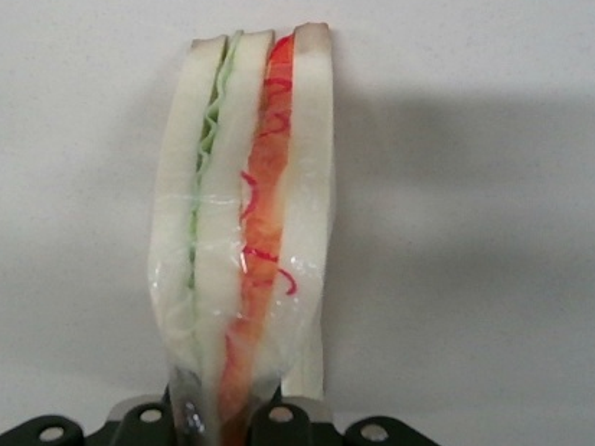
Question: What's the distance from my viewpoint to the wrapped sandwich seen at (244, 229)?
Answer: roughly 144 mm

Question: What's the distance from my viewpoint to point (432, 3)?
Answer: roughly 179 mm

Question: What's the distance from my viewpoint to point (401, 3)?
Answer: roughly 180 mm

Question: What's the distance from my viewpoint to point (238, 384)?
Answer: roughly 131 mm

Question: What's the distance from my viewpoint to point (418, 410)?
Answer: roughly 238 mm

Question: What's the distance from my viewpoint to point (199, 412)?
Answer: roughly 131 mm

